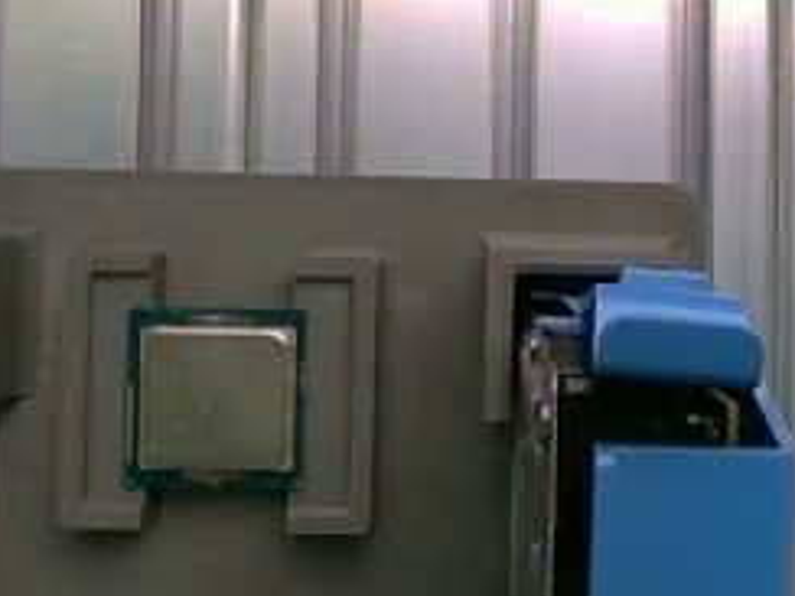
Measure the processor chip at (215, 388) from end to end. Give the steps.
Actual size ~ 3.6 cm
Edge pixels: (215, 311), (215, 486)
Size in pixels = 486 - 311 = 175 px
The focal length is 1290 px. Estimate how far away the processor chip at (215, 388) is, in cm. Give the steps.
Depth = focal length * actual size / size in pixels = 1290 * 3.6 / 175 = 26.5 cm
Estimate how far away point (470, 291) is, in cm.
27.7
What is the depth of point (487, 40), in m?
0.288
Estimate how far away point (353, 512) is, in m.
0.266
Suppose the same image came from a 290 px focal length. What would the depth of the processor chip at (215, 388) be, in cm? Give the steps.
Depth = focal length * actual size / size in pixels = 290 * 3.6 / 175 = 6.0 cm
